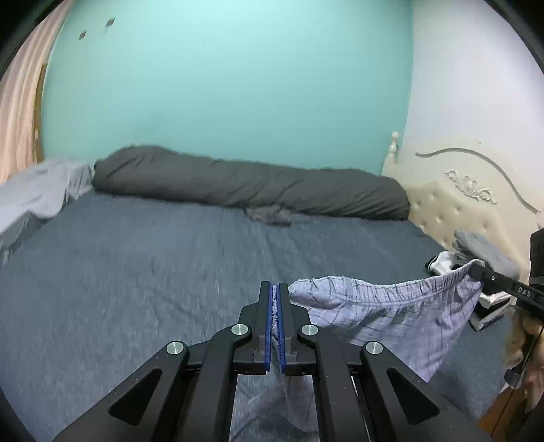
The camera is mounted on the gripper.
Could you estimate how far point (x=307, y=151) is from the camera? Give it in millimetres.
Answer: roughly 1209 mm
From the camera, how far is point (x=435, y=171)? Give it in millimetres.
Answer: roughly 907 mm
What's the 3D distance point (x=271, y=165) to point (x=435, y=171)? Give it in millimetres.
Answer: roughly 966 mm
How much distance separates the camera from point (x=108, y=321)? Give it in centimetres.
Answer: roughly 31.6 cm
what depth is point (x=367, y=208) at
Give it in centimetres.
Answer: roughly 104.9 cm
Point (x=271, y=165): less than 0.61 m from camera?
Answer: nope
